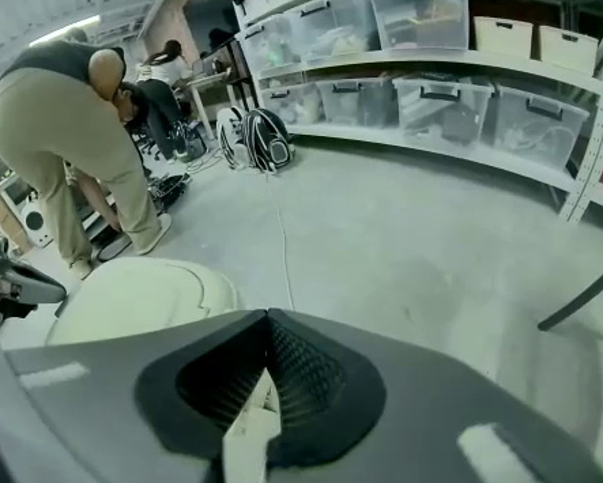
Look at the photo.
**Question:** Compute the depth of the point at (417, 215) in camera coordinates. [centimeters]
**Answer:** 80.9 centimeters

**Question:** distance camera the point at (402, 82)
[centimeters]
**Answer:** 69.9 centimeters

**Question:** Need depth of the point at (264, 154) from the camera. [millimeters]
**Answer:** 1154 millimeters

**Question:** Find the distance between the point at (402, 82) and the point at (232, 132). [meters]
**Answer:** 1.116 meters

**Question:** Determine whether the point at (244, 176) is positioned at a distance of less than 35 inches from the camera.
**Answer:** nope

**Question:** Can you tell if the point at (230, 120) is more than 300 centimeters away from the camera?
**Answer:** nope

